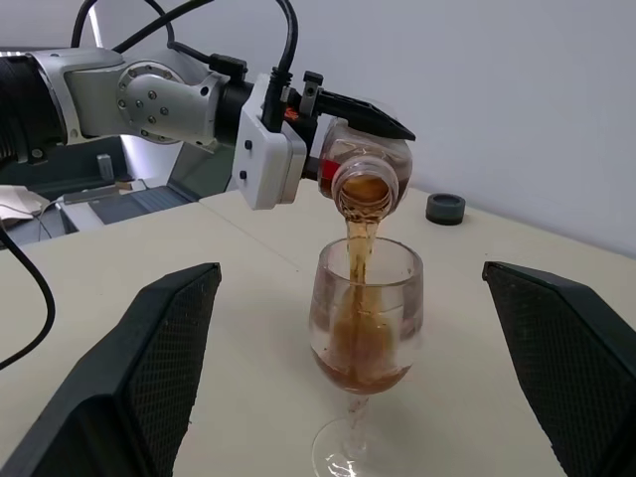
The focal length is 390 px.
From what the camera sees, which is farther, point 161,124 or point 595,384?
point 161,124

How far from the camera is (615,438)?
2.36 inches

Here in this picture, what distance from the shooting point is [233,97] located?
25.1 centimetres

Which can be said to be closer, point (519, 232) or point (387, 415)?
point (387, 415)

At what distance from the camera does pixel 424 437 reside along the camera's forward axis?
0.972 feet

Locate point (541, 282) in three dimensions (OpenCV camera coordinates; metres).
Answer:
(0.047, 0.009, 0.080)

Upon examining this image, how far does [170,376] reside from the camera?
0.070 m

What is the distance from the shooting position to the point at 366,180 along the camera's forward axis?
0.706 feet

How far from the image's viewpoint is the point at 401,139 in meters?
0.248

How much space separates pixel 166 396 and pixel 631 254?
2.271ft

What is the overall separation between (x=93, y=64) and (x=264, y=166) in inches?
5.61

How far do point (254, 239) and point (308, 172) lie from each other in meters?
0.364

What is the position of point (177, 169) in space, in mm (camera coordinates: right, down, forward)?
(-349, -182, 1011)

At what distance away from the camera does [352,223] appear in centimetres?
23.3

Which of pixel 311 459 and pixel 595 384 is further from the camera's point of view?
pixel 311 459

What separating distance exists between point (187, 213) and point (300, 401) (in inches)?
17.81

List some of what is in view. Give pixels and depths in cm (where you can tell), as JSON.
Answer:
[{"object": "drink", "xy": [360, 248]}, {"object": "dark cap", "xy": [445, 208], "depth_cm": 62.9}]

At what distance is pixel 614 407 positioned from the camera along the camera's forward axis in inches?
2.37
